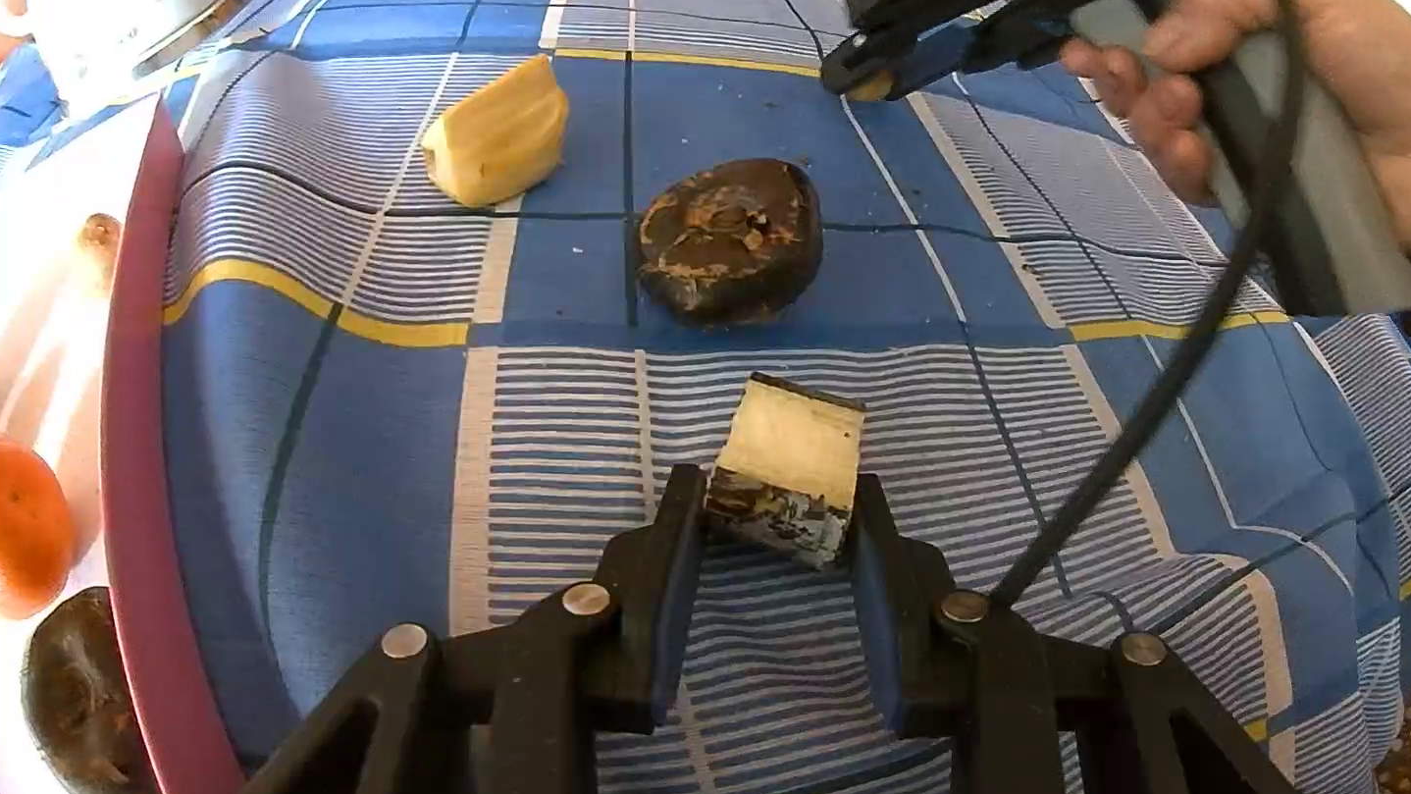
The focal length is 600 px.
To move the yellow wedge onto the spot of the dark brown round fruit seen at (728, 255) by the shortest path, which way does it go in the image, left or right? Right.
If a vertical line is drawn on the image halfway between the dark brown round fruit seen at (728, 255) and the yellow wedge, is the yellow wedge to its left or right? Left.
